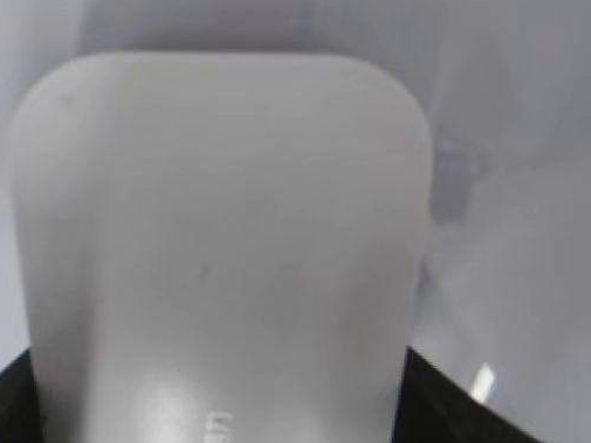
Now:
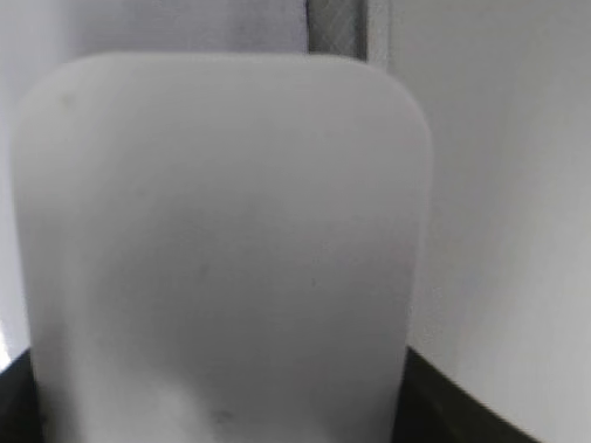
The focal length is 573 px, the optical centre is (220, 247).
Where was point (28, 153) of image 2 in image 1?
moved
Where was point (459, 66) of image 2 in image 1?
out of view
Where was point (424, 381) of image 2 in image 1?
on the gripper
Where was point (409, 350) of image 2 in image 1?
on the gripper
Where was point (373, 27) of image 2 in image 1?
out of view
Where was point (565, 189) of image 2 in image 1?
out of view
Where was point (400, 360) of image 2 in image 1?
on the gripper
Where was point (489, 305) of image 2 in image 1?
out of view
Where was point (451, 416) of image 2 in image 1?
on the gripper
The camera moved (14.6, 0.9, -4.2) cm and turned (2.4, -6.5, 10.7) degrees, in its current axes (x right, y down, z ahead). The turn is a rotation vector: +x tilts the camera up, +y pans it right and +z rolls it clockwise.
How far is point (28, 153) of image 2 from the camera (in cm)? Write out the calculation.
In image 1: it moved, so can't triangulate
Estimated depth: about 8.8 cm
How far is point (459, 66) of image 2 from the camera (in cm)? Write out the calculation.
In image 1: out of view, so can't triangulate
Estimated depth: about 14.5 cm
